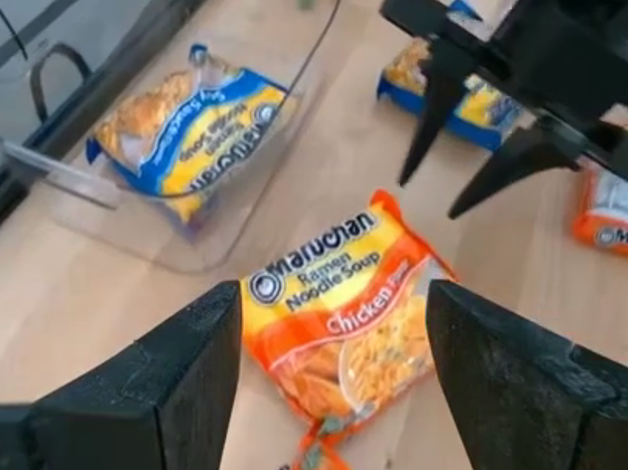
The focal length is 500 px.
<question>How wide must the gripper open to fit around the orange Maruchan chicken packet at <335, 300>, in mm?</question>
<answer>124 millimeters.</answer>
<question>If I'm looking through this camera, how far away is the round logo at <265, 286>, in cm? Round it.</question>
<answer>30 centimeters.</answer>
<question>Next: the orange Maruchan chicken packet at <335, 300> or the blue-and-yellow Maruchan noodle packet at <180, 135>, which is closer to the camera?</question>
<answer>The orange Maruchan chicken packet.</answer>
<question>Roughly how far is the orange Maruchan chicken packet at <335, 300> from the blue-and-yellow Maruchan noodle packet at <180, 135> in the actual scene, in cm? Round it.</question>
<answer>16 centimeters.</answer>
